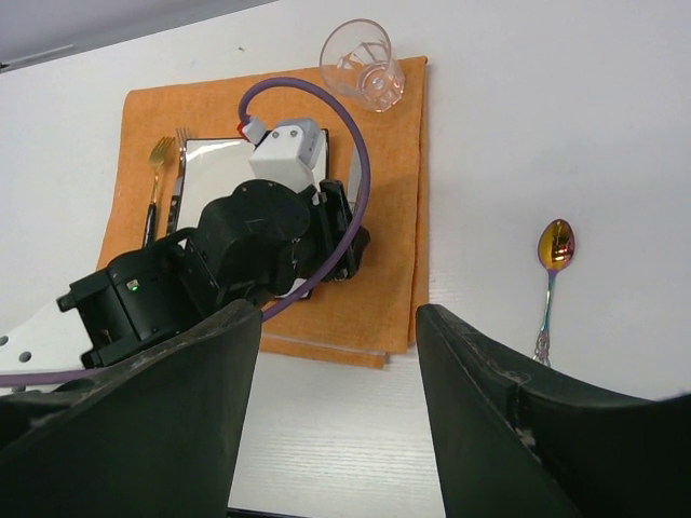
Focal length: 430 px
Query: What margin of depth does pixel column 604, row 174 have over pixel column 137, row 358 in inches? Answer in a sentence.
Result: From the camera, pixel column 604, row 174 is more distant than pixel column 137, row 358 by 13.9 in.
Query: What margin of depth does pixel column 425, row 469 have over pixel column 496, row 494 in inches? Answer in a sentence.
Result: From the camera, pixel column 425, row 469 is more distant than pixel column 496, row 494 by 14.3 in.
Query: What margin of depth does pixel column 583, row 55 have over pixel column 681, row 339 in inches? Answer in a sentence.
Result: From the camera, pixel column 583, row 55 is more distant than pixel column 681, row 339 by 3.3 in.
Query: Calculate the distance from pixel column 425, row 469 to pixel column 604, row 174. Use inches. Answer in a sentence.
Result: Taking depth into account, pixel column 425, row 469 and pixel column 604, row 174 are 14.3 in apart.
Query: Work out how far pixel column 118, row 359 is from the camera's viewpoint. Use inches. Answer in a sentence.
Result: The z-distance from the camera to pixel column 118, row 359 is 10.3 in.
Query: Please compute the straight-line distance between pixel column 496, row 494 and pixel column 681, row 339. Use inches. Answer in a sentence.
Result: Pixel column 681, row 339 lies at a distance from pixel column 496, row 494 of about 17.0 in.
